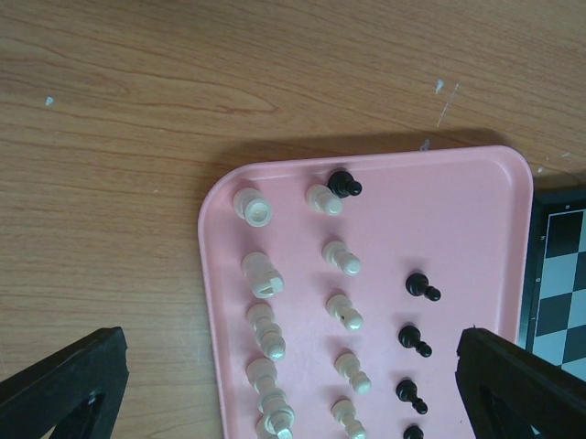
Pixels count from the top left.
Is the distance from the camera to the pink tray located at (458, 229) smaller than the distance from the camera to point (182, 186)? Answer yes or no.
no

